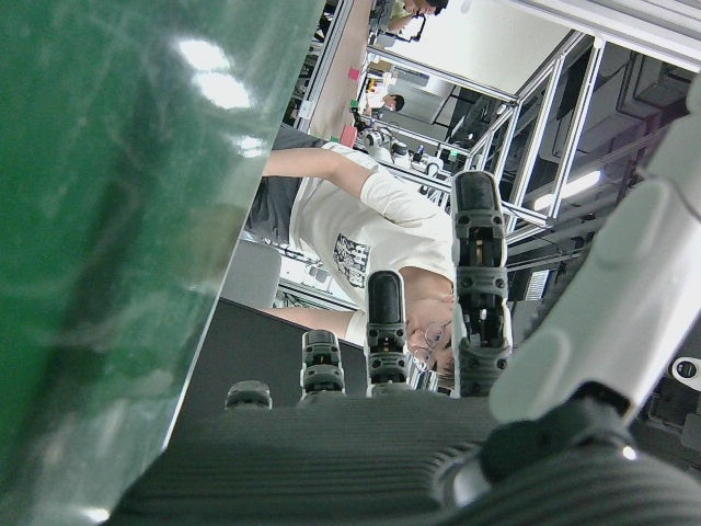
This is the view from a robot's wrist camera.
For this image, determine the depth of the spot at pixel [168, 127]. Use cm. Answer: 10.4 centimeters
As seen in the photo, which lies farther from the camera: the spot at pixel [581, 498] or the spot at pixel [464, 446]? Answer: the spot at pixel [464, 446]
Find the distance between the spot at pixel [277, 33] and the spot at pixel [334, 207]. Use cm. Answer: 127.8 centimeters
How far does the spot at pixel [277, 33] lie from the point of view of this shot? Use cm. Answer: 16.5 centimeters
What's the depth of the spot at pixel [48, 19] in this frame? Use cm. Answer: 6.4 centimeters
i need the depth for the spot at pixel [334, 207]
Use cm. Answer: 144.0 centimeters
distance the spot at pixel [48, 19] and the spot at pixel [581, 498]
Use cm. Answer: 9.0 centimeters
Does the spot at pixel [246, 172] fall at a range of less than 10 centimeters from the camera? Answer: no
